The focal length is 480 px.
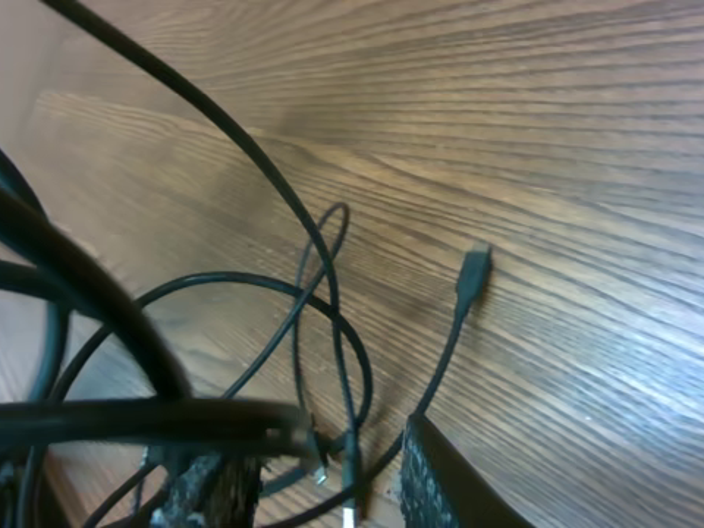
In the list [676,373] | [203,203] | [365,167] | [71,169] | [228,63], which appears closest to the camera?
[676,373]

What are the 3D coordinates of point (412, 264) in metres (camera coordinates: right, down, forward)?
(0.034, 0.000, 0.266)

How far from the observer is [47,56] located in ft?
2.63

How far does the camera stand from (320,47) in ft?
1.20

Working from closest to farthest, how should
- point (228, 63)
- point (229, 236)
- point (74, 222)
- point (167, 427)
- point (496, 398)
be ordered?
point (167, 427), point (496, 398), point (229, 236), point (228, 63), point (74, 222)

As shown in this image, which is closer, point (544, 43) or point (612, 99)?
point (612, 99)

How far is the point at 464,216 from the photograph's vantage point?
0.26 m

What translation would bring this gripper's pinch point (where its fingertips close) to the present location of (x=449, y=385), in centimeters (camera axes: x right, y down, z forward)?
(5.1, 2.5, 14.1)

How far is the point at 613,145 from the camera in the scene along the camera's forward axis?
220 millimetres

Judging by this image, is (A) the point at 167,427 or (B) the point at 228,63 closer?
(A) the point at 167,427

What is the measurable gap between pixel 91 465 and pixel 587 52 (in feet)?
1.53

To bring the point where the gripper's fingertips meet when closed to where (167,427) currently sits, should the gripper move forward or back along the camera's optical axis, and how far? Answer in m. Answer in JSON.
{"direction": "back", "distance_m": 0.020}

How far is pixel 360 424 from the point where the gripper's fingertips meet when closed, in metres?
0.17

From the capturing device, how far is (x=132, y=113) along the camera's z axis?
0.54 metres

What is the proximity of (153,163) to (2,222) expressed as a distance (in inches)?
17.77

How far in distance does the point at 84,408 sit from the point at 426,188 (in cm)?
22.9

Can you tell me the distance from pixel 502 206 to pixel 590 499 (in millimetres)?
135

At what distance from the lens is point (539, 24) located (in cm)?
25.9

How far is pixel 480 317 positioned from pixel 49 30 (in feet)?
3.00

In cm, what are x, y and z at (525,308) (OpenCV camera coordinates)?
(8.1, 2.1, 22.4)

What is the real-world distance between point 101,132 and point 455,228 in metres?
0.51

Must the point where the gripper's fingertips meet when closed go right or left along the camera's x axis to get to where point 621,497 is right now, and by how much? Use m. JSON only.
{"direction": "right", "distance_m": 0.106}

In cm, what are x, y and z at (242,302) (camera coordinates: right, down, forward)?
(-7.9, 2.8, 34.1)

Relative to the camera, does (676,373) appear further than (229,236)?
No

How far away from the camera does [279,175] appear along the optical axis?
347mm

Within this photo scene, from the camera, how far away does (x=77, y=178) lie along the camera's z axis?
1.921ft

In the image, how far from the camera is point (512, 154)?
248 mm
